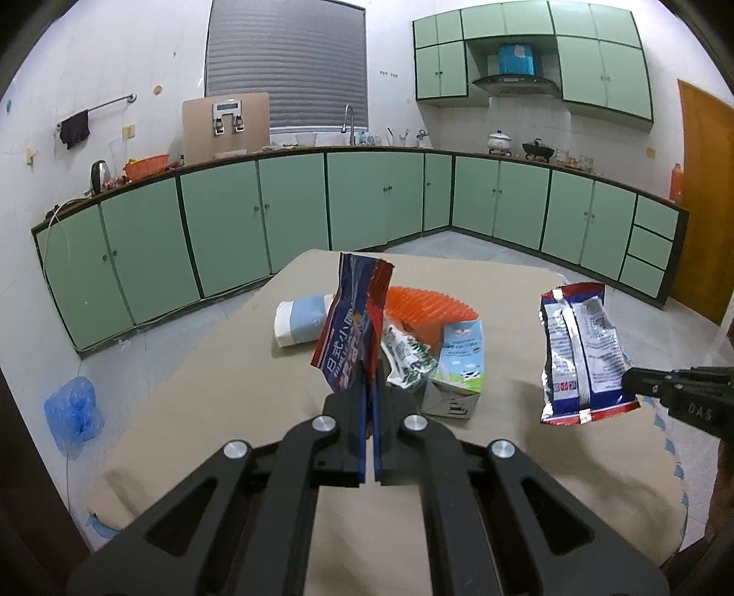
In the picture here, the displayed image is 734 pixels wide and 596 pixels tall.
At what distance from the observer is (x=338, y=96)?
6.286 feet

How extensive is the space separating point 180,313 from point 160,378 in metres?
0.51

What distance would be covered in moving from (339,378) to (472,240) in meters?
2.55

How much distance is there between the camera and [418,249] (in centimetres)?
215.0

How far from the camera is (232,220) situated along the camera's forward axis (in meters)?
1.35

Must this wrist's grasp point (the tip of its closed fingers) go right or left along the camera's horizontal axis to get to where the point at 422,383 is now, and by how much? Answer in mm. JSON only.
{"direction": "right", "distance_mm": 46}

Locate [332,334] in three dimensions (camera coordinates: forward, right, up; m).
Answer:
(0.143, -0.019, -0.017)

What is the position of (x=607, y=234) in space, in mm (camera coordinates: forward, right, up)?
(1492, 1772, 490)

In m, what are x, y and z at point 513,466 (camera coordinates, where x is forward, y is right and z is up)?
(0.058, 0.038, -0.044)

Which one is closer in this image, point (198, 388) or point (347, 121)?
point (198, 388)

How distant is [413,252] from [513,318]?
5.799ft

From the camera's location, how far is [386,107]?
2260 millimetres

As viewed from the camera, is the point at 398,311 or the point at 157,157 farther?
the point at 157,157

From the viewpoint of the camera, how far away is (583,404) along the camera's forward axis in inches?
5.99

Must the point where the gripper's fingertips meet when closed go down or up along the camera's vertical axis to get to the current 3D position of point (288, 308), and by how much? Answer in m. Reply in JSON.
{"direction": "up", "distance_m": 0.026}

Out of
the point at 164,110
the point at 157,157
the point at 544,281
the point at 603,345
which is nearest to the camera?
the point at 603,345

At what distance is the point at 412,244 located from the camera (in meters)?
2.28

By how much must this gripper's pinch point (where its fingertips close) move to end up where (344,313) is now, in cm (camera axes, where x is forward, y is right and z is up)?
(0.3, -1.2, 2.9)

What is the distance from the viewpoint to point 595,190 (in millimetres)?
1449

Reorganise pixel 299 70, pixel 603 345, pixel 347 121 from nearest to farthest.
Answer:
1. pixel 603 345
2. pixel 299 70
3. pixel 347 121

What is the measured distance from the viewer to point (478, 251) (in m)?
2.15

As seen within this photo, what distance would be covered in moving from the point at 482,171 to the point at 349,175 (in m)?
1.26

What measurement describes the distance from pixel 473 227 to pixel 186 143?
2.40 metres

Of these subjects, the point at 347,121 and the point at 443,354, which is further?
the point at 347,121

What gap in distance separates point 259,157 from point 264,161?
0.04 m

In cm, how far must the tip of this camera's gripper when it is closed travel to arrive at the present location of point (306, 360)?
18.8

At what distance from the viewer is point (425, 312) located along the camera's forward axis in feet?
0.85
